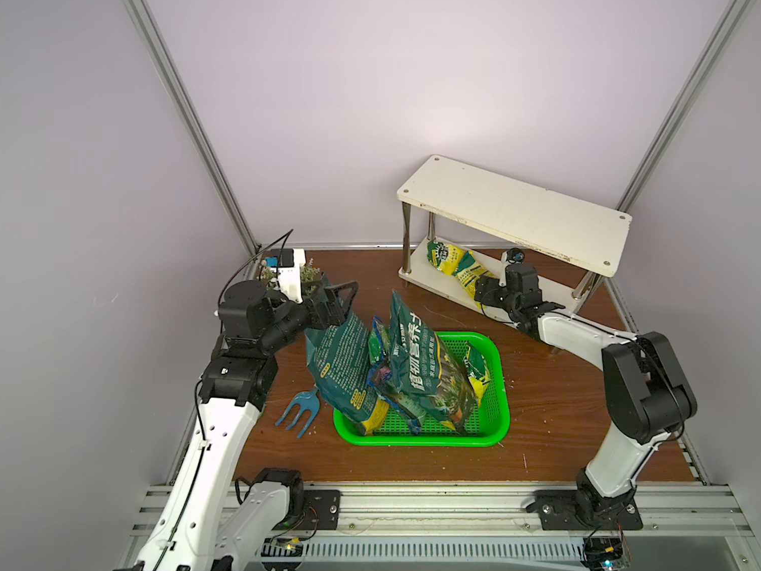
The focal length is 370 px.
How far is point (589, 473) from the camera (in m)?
0.651
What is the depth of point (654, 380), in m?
0.528
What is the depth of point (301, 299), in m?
0.599
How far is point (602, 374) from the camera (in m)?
0.521
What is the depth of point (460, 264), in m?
1.042
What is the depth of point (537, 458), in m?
0.819
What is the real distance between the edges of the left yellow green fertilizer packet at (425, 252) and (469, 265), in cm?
12.9
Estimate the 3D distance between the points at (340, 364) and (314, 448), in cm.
25.6
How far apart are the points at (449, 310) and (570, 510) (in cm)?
53.4
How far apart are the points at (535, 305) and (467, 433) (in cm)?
33.1
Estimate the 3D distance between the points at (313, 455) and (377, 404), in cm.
20.7
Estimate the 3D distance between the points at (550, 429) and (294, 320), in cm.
64.6
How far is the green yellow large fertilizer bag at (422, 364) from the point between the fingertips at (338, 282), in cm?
23.2
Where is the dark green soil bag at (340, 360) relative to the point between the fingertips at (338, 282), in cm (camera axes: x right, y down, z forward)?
-0.2, 15.6, 3.2
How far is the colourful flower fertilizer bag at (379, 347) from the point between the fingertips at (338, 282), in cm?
18.0
